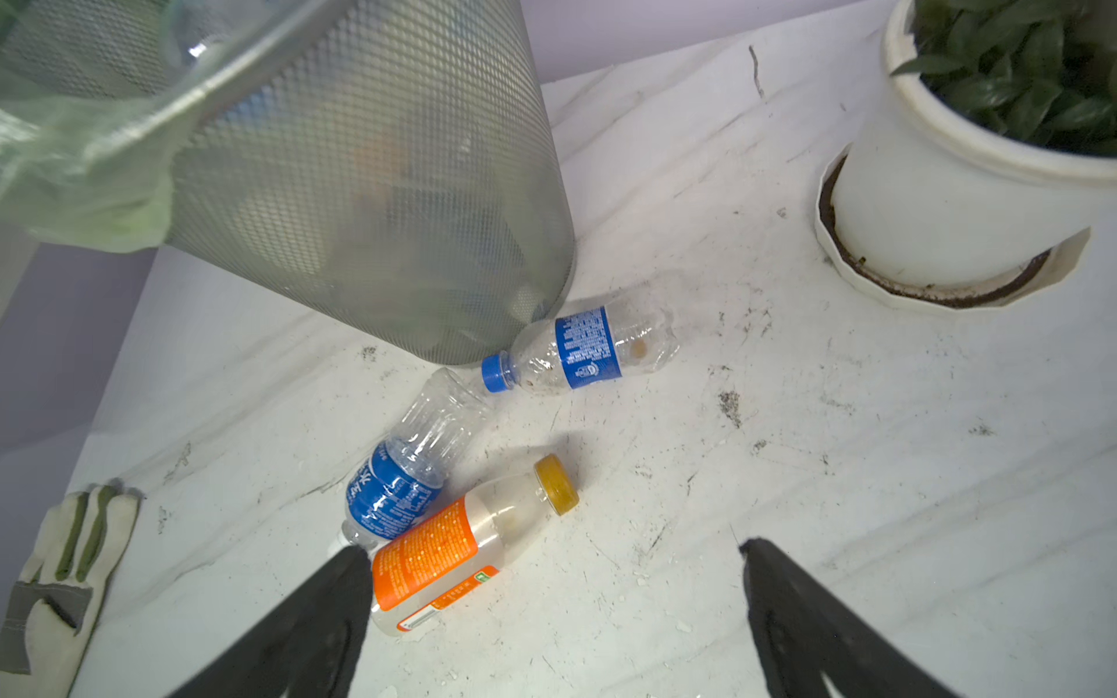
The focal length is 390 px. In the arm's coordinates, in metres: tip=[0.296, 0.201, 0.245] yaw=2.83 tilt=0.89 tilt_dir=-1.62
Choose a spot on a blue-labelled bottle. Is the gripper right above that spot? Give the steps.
Blue-labelled bottle: at (393, 488)
Where the gripper would land: (640, 524)
Gap right in the picture ≈ -0.174 m
Gap up in the picture ≈ 0.026 m
Picture right, in the arm's axes = (cos(yaw), sin(yaw)) = (cos(2.83), sin(2.83)) = (-0.952, 0.307)
Picture up, in the arm's axes = (-sin(yaw), cos(yaw)) = (-0.307, -0.952)
Move = gap right · picture right + gap up · picture up = -0.174 · (-0.952, 0.307) + 0.026 · (-0.307, -0.952) = (0.158, -0.078) m
New position = tip + move = (0.296, 0.201) + (0.158, -0.078) = (0.454, 0.123) m
Distance to move = √(0.158² + (-0.078)²) = 0.176 m
Lined up (within 0.02 m)? 0.176 ≥ 0.02, so no
